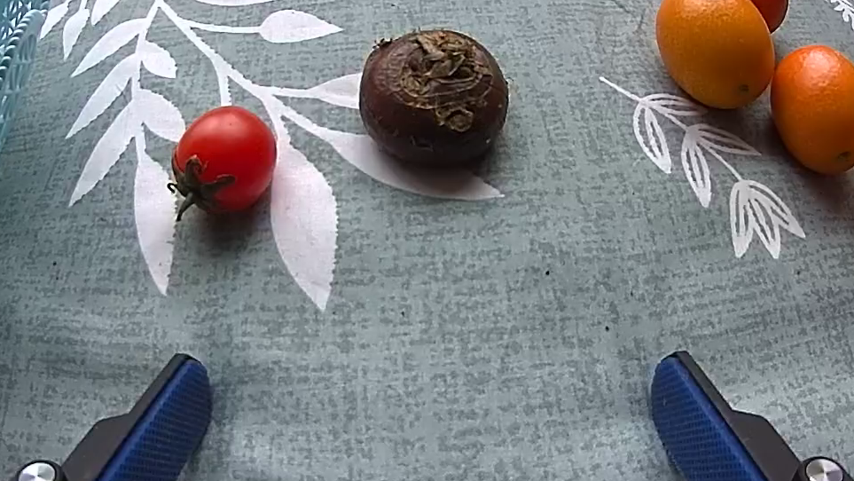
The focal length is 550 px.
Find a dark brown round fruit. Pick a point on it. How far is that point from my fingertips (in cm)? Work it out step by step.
Where the fingertips would meet: pixel (427, 350), depth ≈ 13.1 cm
Dark brown round fruit: pixel (431, 89), depth ≈ 13.3 cm
Forward = object depth − fingertip depth = 13.3 − 13.1 = 0.2 cm
Right of the fingertips ≈ 0.1 cm
Down from the fingertips ≈ -6.4 cm
Distance = √(forward² + right² + down²) = √(0.2² + 0.1² + (-6.4)²) = 6.4 cm
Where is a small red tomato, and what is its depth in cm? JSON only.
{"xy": [223, 157], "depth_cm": 12.1}
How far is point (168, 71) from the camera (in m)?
0.167
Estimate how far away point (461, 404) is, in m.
0.106
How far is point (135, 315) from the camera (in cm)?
11.7
